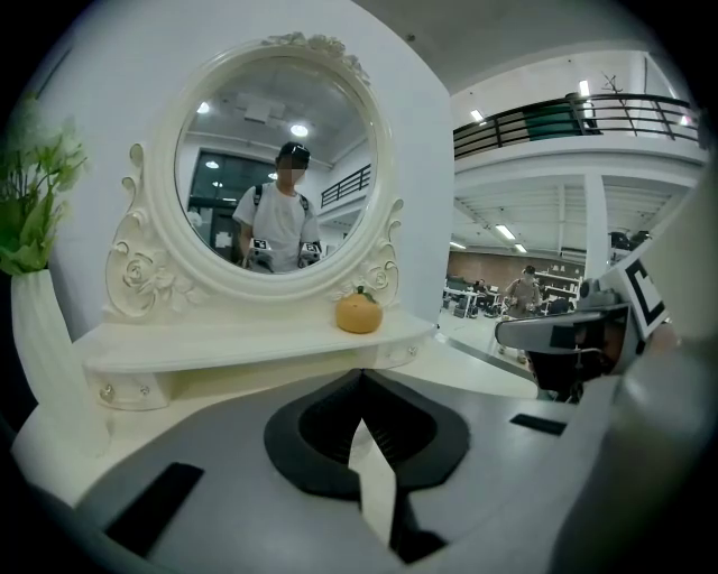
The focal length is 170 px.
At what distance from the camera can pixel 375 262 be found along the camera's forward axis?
1.405ft

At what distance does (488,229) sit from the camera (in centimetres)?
373.3

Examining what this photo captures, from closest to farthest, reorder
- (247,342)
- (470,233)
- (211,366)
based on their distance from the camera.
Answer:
(211,366) < (247,342) < (470,233)

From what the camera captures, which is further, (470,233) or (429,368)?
(470,233)

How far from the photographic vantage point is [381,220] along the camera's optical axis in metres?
0.401

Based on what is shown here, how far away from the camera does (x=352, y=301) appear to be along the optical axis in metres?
0.323

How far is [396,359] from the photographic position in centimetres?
35.7

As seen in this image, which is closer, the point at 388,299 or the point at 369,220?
the point at 369,220

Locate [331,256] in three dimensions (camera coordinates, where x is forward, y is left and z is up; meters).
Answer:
(0.361, 0.061, 0.066)

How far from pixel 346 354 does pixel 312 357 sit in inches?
3.12

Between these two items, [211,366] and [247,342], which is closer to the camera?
[211,366]

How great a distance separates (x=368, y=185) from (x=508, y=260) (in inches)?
247.84

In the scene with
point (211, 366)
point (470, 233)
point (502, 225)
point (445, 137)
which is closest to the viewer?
point (211, 366)

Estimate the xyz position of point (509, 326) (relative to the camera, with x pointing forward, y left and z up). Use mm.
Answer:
(135, -151, -41)

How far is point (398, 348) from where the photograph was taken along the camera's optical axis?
0.353 metres

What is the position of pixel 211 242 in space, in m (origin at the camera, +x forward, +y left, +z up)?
(0.246, 0.270, 0.080)

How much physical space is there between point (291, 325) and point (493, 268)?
6298 millimetres

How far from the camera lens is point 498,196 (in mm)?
2377

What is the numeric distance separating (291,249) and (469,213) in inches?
178.35

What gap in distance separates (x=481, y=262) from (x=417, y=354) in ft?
19.557

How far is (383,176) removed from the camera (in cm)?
39.5

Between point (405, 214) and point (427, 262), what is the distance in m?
0.209

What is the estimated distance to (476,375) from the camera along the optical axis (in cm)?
34.0
